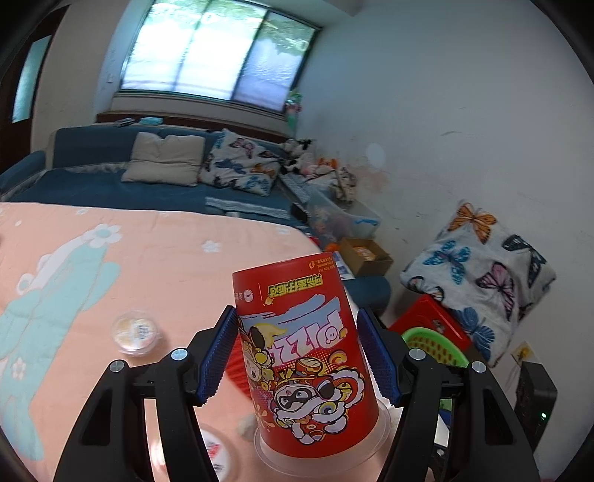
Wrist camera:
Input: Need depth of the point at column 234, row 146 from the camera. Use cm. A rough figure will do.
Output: 162
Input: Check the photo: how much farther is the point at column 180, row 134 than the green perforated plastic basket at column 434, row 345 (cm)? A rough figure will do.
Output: 99
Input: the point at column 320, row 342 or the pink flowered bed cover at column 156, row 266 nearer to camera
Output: point at column 320, row 342
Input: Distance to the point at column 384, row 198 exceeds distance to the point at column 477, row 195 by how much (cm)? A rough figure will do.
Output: 50
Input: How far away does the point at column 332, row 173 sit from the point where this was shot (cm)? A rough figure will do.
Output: 157
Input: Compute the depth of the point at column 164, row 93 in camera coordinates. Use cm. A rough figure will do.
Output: 166
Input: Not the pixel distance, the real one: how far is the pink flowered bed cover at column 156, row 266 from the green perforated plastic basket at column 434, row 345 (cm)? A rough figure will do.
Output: 66
